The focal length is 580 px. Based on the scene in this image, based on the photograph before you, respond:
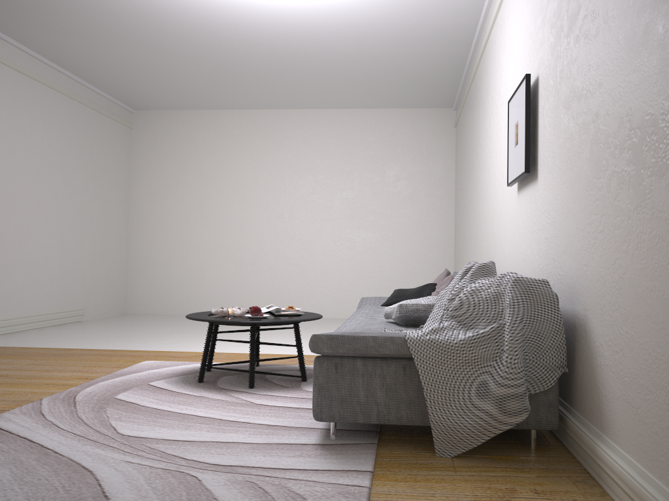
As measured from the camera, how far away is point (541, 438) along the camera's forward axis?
8.93 feet

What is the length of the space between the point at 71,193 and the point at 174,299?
2.29 meters

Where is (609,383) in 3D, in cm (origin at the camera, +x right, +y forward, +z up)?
(92, 211, -48)

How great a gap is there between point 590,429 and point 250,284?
713cm

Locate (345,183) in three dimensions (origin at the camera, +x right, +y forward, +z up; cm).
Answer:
(-19, 885, 103)

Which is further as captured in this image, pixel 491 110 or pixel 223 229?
pixel 223 229

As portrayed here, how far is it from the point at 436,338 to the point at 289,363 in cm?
240

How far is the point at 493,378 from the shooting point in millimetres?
2397

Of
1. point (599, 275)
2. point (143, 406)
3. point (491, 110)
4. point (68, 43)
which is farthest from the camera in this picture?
point (68, 43)

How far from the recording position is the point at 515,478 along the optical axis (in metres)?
2.20

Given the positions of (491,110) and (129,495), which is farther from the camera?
(491,110)

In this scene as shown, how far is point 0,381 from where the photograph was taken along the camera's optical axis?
12.4ft

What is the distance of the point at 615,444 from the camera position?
6.70 ft

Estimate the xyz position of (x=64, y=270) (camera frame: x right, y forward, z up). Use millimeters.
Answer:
(-3741, 7384, -246)

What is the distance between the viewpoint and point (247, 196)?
29.4 ft

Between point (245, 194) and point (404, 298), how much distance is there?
4867 mm

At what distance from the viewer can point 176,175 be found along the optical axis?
29.7 ft

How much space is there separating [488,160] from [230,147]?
16.3 ft

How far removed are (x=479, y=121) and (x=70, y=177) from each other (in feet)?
17.1

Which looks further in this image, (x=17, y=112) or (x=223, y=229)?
(x=223, y=229)

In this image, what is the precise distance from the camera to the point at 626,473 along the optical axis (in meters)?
1.86

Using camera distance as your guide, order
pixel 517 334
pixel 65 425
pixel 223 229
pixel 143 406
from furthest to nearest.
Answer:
pixel 223 229
pixel 143 406
pixel 65 425
pixel 517 334

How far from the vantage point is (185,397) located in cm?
338
